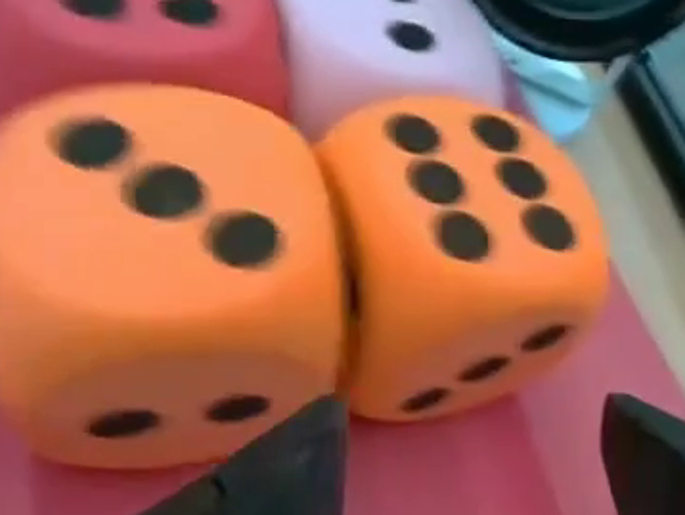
> In the picture, is moving to the red die at (131, 22) from the centre a move away from or towards the right edge?
Away from.
> From the camera's view, which side of the red die at (131, 22) should I push, left or right, to slide it away from the pale pink die at (391, 33)?
Right.
